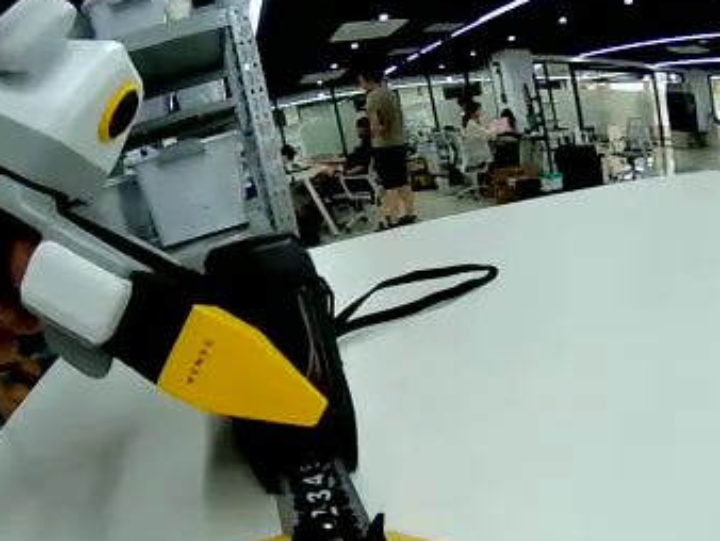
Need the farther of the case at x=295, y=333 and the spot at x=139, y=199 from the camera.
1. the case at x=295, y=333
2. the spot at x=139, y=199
2
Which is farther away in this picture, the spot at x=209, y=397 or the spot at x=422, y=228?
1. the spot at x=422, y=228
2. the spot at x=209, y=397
1
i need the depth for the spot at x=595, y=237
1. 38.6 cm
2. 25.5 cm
1
